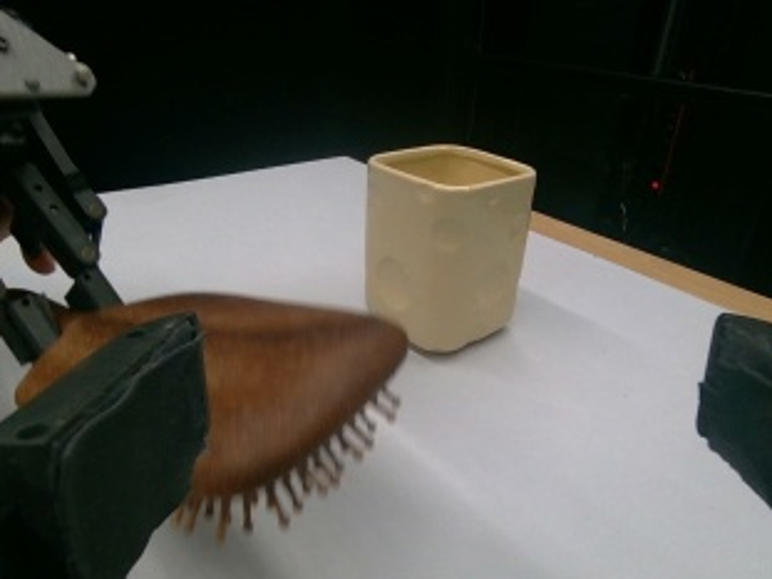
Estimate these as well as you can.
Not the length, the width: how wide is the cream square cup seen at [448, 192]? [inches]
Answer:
3.8 inches
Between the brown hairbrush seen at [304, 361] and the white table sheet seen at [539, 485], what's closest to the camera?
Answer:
the brown hairbrush
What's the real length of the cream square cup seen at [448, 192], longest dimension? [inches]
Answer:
5.4 inches
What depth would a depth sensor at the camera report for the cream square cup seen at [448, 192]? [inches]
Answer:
11.0 inches
